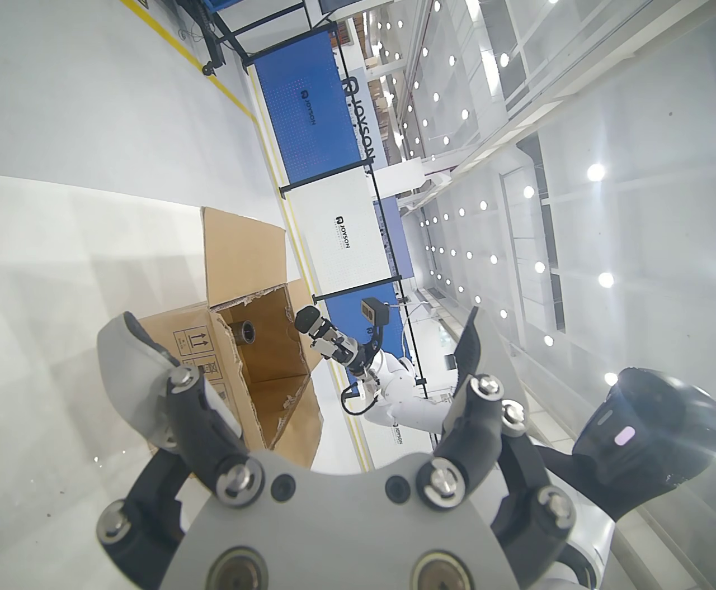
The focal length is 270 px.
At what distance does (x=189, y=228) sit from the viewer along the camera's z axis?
0.557m

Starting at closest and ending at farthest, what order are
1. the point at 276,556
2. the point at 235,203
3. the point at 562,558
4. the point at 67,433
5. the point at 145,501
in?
1. the point at 276,556
2. the point at 145,501
3. the point at 67,433
4. the point at 562,558
5. the point at 235,203

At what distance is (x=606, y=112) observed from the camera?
320.5 cm

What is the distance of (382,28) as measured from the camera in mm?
5875

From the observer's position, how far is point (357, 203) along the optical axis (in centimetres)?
305.4

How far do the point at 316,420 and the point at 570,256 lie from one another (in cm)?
539.0

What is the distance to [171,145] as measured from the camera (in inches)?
58.05

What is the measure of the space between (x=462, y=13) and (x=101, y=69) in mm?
5847

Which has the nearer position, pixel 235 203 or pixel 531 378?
pixel 235 203

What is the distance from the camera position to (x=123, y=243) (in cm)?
39.3

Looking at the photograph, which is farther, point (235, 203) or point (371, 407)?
point (235, 203)

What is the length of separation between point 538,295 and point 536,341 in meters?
1.008

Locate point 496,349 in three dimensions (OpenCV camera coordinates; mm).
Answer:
(55, 18, 94)

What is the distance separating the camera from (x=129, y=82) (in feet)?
4.047

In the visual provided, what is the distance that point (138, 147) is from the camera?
48.46 inches

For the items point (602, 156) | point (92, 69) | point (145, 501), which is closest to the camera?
point (145, 501)

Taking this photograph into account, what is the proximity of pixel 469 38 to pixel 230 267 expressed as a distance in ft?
20.769

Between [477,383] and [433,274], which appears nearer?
[477,383]

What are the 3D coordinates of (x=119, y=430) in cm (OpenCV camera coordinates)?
(-27.8, 16.4, 31.8)

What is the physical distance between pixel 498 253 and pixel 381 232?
13.767 feet

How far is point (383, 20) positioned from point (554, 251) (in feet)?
21.032

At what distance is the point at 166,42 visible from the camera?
158.7cm

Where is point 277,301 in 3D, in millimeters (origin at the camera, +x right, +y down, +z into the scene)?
(-149, 6, 618)
